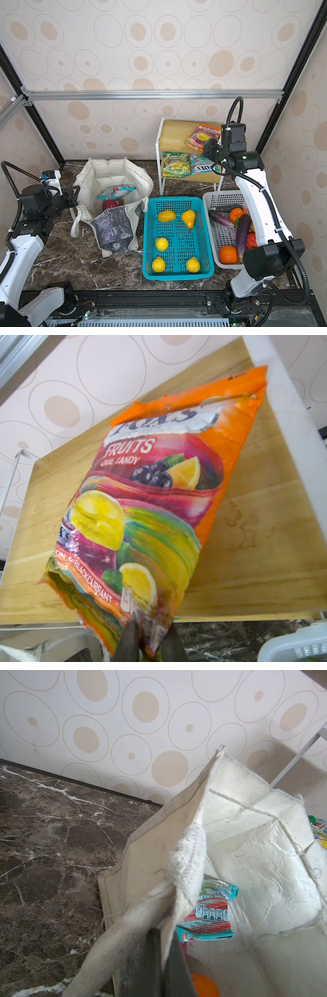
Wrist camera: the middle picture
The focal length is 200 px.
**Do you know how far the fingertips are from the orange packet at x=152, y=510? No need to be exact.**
approx 5 centimeters

